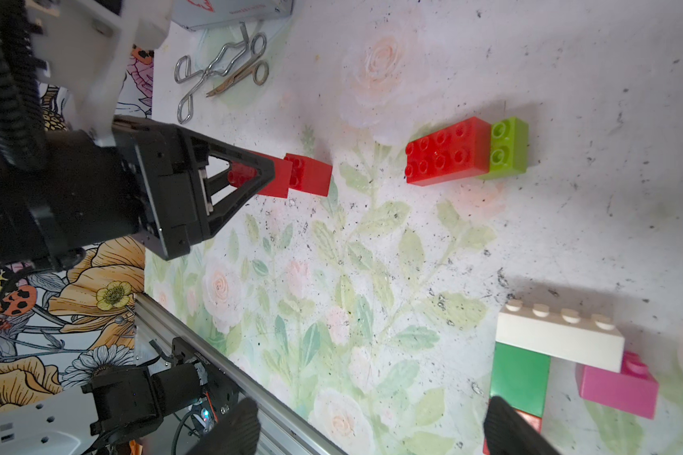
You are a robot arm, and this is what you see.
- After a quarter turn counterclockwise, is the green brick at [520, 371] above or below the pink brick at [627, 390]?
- Below.
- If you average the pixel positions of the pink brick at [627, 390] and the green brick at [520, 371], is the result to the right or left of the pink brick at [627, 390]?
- Left.
